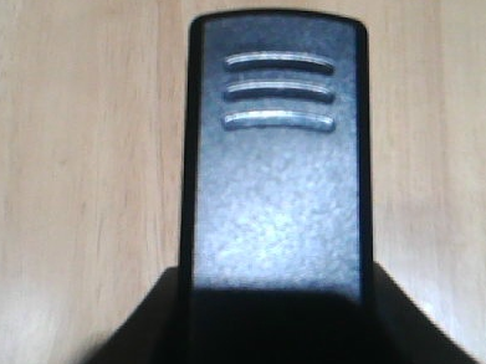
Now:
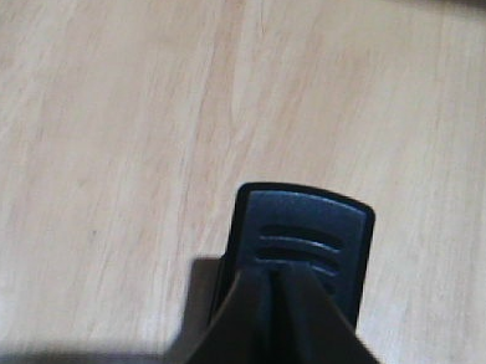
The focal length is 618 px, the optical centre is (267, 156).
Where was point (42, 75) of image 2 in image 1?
[5, 73]
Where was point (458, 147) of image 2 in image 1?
[411, 44]
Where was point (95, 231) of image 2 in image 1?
[84, 203]
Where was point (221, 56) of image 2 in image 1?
[167, 14]
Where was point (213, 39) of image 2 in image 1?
[155, 0]
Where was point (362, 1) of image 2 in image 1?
out of view
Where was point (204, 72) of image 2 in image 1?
[153, 34]
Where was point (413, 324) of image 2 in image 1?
[396, 220]
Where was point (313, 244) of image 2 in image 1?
moved
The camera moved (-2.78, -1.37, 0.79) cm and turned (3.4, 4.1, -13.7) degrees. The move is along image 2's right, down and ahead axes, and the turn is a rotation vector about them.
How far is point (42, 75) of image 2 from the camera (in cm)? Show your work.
Match in image 1: (5, 73)
Lens distortion: small
With the camera's turn undone = (5, 73) rotated by (-3.4, -4.1, 13.7) degrees = (-22, 41)
Disparity in x = -22 - 42 = -64 px
Pixels from centre = -22 - 267 = -289 px
Depth = (focal length · move right - pixels from centre · move ahead) / disparity = (618 · (-2.78) - (-289) · 0.79) / (-64) = (-1718.04 - (-228.31)) / (-64) = -1489.73 / (-64) = 23.3 cm
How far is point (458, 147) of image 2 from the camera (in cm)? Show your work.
Match in image 1: (411, 44)
Lens distortion: small
With the camera's turn undone = (411, 44) rotated by (-3.4, -4.1, 13.7) degrees = (382, 114)
Disparity in x = 382 - 458 = -76 px
Pixels from centre = 382 - 267 = 115 px
Depth = (focal length · move right - pixels from centre · move ahead) / disparity = (618 · (-2.78) - 115 · 0.79) / (-76) = (-1718.04 - 90.85) / (-76) = -1808.89 / (-76) = 23.8 cm
